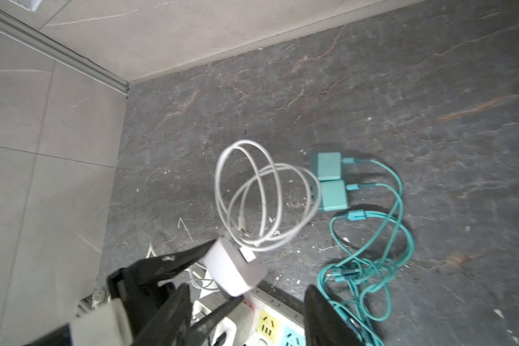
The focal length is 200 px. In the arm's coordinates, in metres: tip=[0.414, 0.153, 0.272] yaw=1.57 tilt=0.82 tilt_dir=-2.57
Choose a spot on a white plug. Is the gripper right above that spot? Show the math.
White plug: at (237, 269)
Spot straight below the gripper: (328, 241)
Error right in the image ≈ -0.047 m
Error up in the image ≈ -0.007 m
Image right, in the arm's axes = (cos(yaw), sin(yaw)) = (cos(1.57), sin(1.57)) = (0.001, 1.000)
Image up, in the arm's axes = (-sin(yaw), cos(yaw)) = (-1.000, 0.001)
Move = error right * image right + error up * image up = -0.047 * (0.001, 1.000) + (-0.007) * (-1.000, 0.001) = (0.007, -0.047) m
Target = tip + move = (0.414, 0.153) + (0.007, -0.047) = (0.421, 0.106) m
Distance to move = sqrt(0.007^2 + (-0.047)^2) = 0.048 m
Lined up (within 0.02 m)? 0.048 >= 0.02, so no
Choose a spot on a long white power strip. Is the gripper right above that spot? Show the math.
Long white power strip: at (263, 324)
Spot straight below the gripper: (328, 241)
Error right in the image ≈ -0.105 m
Error up in the image ≈ -0.123 m
Image right, in the arm's axes = (cos(yaw), sin(yaw)) = (cos(1.57), sin(1.57)) = (0.001, 1.000)
Image up, in the arm's axes = (-sin(yaw), cos(yaw)) = (-1.000, 0.001)
Move = error right * image right + error up * image up = -0.105 * (0.001, 1.000) + (-0.123) * (-1.000, 0.001) = (0.123, -0.105) m
Target = tip + move = (0.414, 0.153) + (0.123, -0.105) = (0.537, 0.048) m
Distance to move = sqrt(0.123^2 + (-0.105)^2) = 0.162 m
Lined up (within 0.02 m)? 0.162 >= 0.02, so no
